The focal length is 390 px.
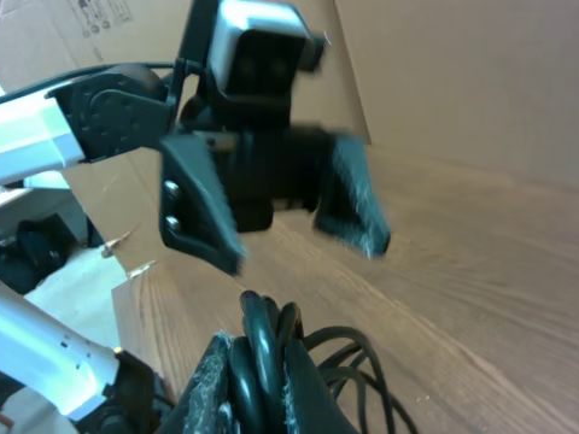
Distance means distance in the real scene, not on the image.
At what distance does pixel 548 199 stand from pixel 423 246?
225mm

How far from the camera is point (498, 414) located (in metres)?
0.426

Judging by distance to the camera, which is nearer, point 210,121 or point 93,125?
point 210,121

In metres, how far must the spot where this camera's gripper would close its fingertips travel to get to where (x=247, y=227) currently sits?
0.159

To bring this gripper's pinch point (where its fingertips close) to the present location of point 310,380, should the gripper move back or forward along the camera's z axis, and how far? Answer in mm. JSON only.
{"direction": "back", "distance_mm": 24}

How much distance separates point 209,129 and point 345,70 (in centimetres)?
96.4

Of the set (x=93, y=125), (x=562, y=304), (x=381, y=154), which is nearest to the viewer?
(x=93, y=125)

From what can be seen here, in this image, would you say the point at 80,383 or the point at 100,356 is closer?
the point at 80,383

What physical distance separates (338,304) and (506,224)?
0.311 meters

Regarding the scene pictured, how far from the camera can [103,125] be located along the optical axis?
27.1 centimetres

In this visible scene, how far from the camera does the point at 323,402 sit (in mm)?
64

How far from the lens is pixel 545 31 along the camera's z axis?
0.603 metres

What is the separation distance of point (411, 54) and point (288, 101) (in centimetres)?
72.9

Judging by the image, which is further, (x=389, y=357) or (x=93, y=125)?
(x=389, y=357)

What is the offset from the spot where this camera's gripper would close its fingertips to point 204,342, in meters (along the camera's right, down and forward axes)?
(-0.144, 0.185, 0.580)

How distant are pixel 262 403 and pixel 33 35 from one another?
966 millimetres

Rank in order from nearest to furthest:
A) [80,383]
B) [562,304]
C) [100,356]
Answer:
[80,383] → [100,356] → [562,304]

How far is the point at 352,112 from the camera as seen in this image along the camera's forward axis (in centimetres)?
115.0

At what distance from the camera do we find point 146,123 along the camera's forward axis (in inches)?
10.73

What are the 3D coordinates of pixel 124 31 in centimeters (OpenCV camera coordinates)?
(-36.3, -40.8, 83.8)

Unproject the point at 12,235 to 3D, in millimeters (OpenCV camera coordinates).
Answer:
(-2322, 157, 3155)

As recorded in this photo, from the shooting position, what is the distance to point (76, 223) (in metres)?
3.403

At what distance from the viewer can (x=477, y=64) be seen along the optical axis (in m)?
0.727

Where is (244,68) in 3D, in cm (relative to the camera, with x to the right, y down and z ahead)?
(-2.4, -7.7, 20.1)

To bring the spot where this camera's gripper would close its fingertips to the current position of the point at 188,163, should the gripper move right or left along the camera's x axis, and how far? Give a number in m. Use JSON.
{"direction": "left", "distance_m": 0.043}

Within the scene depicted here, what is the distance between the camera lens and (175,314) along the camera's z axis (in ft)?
2.541

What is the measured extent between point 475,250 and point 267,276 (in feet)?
1.226
